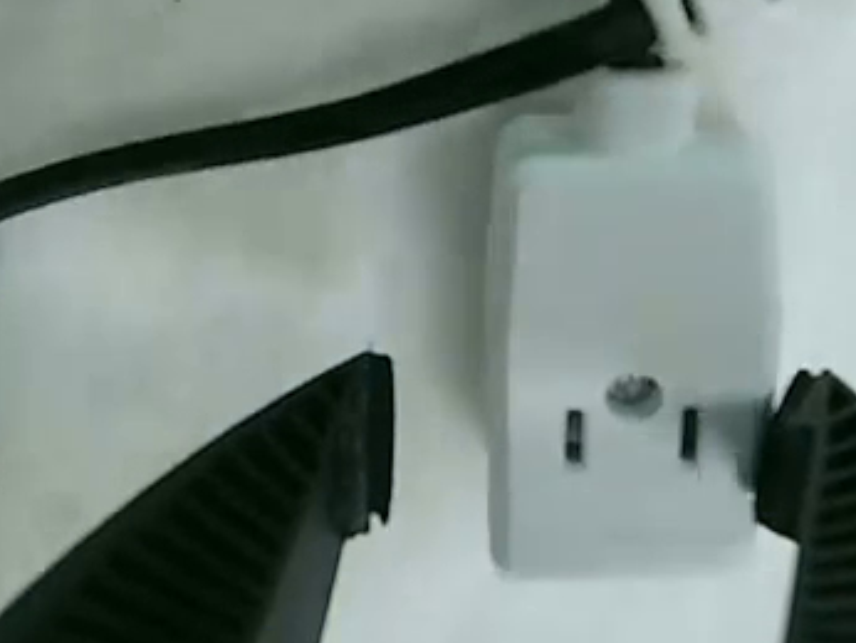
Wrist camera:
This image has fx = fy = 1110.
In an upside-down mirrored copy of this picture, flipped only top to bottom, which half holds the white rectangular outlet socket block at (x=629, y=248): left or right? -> Right.
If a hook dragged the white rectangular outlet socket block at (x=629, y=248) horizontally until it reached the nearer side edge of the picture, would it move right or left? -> Right.
